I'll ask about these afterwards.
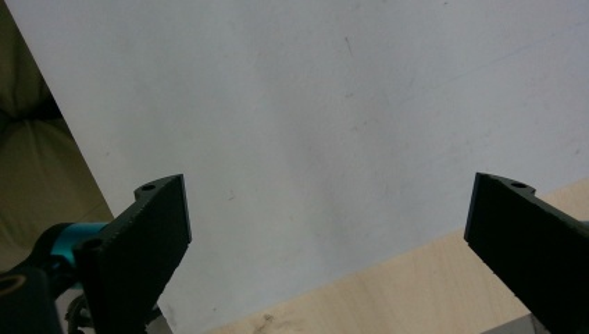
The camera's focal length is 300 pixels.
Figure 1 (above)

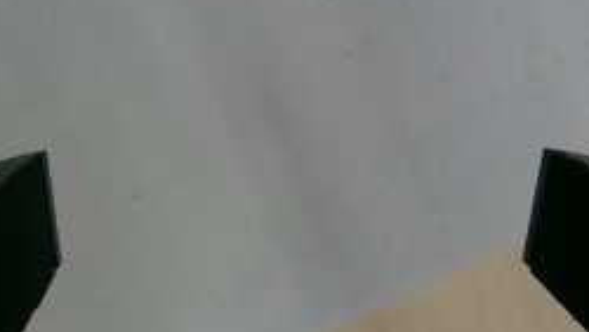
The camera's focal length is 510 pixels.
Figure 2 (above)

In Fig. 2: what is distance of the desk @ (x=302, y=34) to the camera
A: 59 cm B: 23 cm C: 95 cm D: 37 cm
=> B
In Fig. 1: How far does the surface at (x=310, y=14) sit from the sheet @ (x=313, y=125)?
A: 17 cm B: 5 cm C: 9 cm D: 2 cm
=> C
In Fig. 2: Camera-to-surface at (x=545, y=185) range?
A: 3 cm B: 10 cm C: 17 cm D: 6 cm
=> B
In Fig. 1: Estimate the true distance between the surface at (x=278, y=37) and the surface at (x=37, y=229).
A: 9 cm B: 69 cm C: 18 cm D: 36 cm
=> D
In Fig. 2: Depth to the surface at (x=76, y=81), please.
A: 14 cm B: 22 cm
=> B
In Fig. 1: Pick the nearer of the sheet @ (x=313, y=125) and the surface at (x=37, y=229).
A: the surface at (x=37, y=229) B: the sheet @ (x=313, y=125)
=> B
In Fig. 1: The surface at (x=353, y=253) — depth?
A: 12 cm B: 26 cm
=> B
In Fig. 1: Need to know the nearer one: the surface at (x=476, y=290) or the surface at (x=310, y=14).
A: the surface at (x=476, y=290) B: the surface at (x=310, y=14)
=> B
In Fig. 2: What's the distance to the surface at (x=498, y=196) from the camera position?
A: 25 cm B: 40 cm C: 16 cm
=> A
